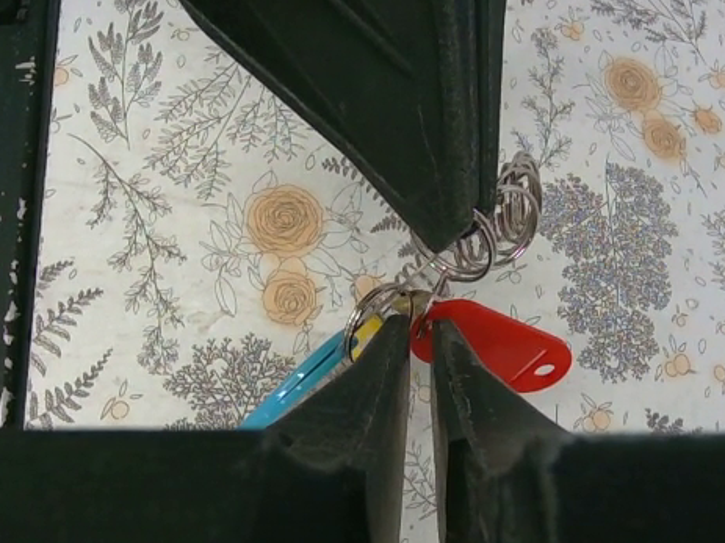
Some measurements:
(1) Within 2 cm, is the end effector aimed at the red key? True or false?
Solution: false
(2) I'd like the distance from the camera to the red key.
Solution: approx. 16.6 cm
